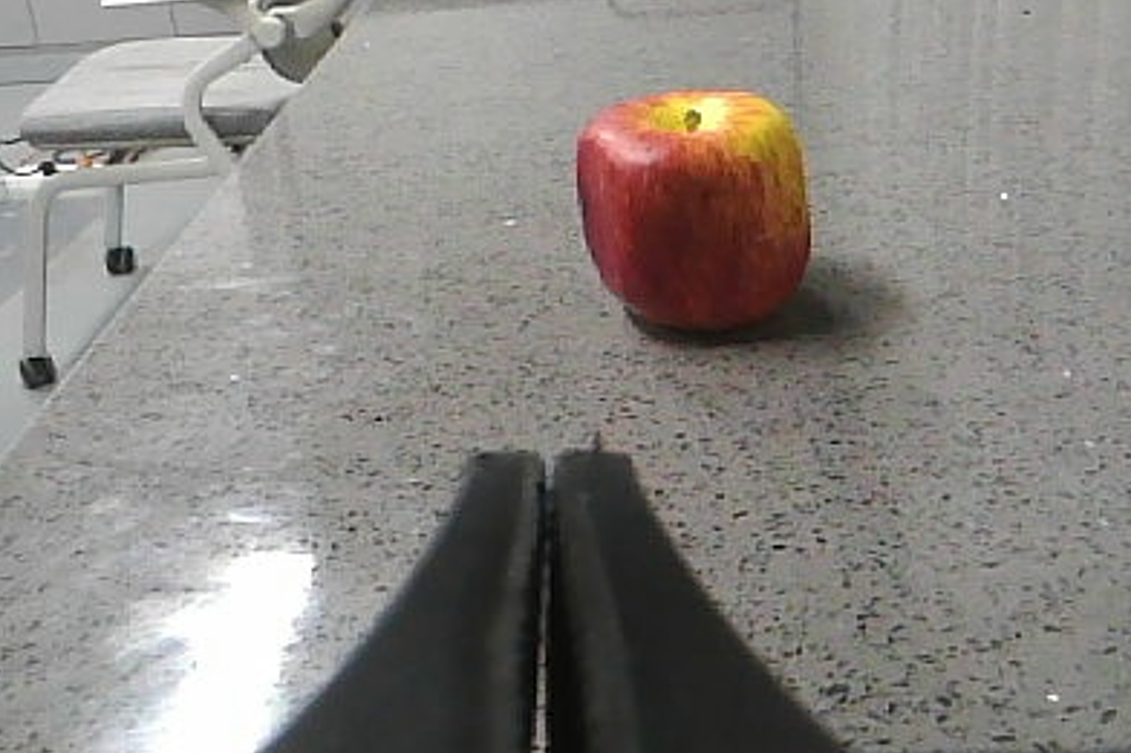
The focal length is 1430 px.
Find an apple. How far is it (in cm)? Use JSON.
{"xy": [696, 209], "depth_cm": 41.0}
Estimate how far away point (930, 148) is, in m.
0.577
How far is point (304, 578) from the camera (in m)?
0.330
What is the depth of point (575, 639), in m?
0.093
